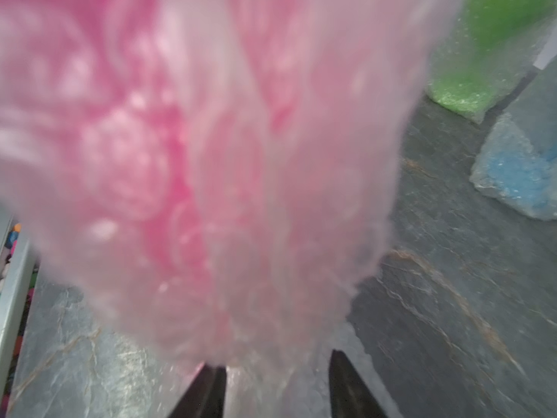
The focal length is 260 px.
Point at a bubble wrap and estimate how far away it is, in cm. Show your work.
Location: (484, 58)
Endpoints: (457, 24), (529, 69)
Size in the image = √((529 − 457)² + (69 − 24)²) = 85 px
True size ≈ 8.4 cm
Distance = focal length × true size / size in the image = 260 × 8.4 / 85 = 25.7 cm
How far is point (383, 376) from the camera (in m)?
0.161
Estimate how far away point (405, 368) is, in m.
0.164
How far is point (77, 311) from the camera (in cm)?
17.2
